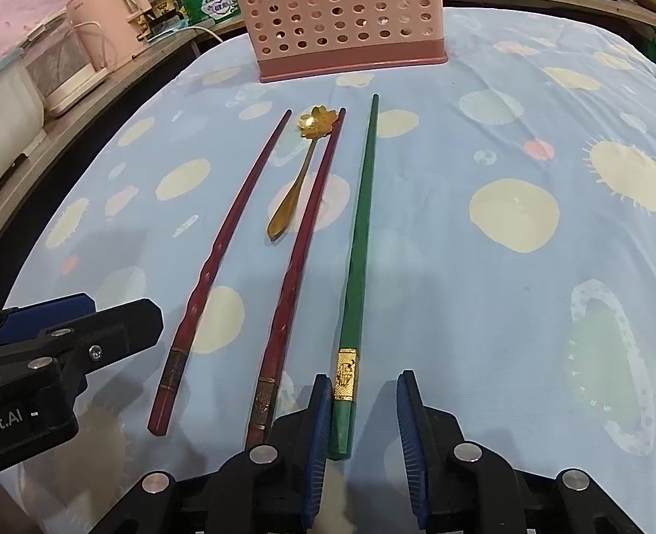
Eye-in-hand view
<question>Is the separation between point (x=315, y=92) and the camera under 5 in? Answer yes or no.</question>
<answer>no</answer>
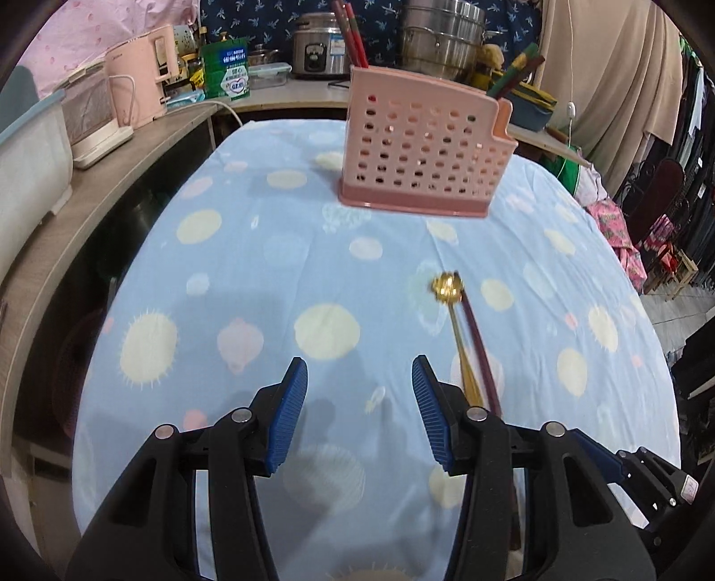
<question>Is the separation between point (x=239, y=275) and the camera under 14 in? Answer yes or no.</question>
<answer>yes</answer>
